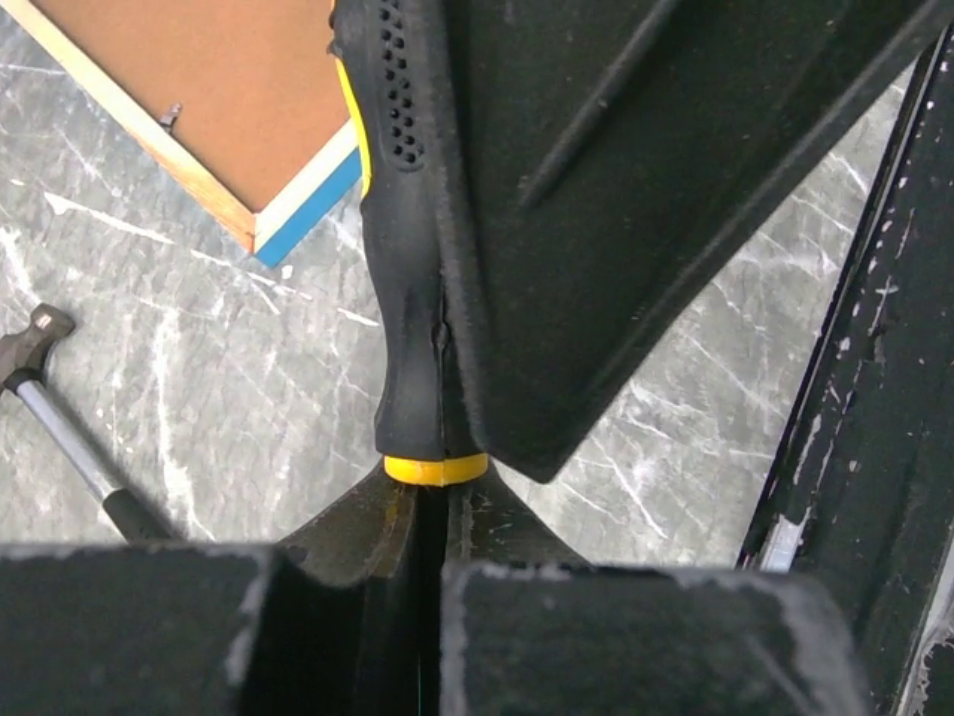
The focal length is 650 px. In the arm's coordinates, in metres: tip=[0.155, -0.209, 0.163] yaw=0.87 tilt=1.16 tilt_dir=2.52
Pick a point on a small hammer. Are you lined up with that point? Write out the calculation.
Small hammer: pixel (12, 369)
Where the gripper would land if it went straight down: (447, 437)
Offset right in the image ≈ -0.274 m
Offset up in the image ≈ 0.063 m
Image right, in the arm's axes = (cos(yaw), sin(yaw)) = (cos(0.87), sin(0.87)) = (0.645, 0.764)
Image up, in the arm's axes = (-sin(yaw), cos(yaw)) = (-0.764, 0.645)
Move = offset right * image right + offset up * image up = -0.274 * (0.645, 0.764) + 0.063 * (-0.764, 0.645) = (-0.225, -0.169) m
New position = tip + move = (0.155, -0.209) + (-0.225, -0.169) = (-0.070, -0.378) m
Distance to move = sqrt((-0.225)^2 + (-0.169)^2) = 0.281 m
Lined up (within 0.02 m)? 0.281 >= 0.02, so no
